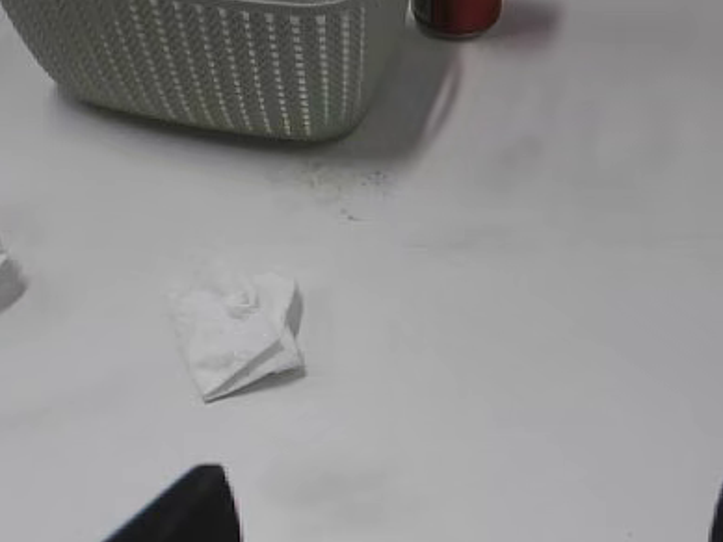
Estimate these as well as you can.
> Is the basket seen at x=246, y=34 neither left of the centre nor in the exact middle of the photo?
no
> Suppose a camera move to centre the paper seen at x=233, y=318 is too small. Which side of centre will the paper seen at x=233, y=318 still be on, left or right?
left
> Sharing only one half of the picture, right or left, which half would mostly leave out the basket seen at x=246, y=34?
right
